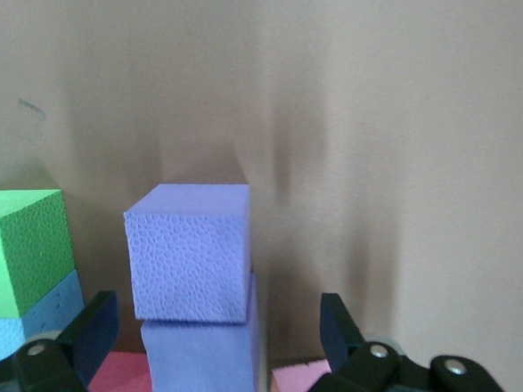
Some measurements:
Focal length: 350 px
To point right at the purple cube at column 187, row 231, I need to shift 1.5 cm left and 3.9 cm up.
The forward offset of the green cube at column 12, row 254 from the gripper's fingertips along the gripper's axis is 2.8 cm.
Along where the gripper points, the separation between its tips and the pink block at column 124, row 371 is 7.5 cm.
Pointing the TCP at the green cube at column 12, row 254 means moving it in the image up.
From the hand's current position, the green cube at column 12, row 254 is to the left.
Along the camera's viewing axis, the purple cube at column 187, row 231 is 16.4 cm out.
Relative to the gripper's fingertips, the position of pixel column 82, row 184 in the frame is higher.
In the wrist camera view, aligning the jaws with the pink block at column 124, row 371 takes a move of 7.4 cm left and 8.1 cm down.
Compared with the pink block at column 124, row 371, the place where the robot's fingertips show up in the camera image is higher.
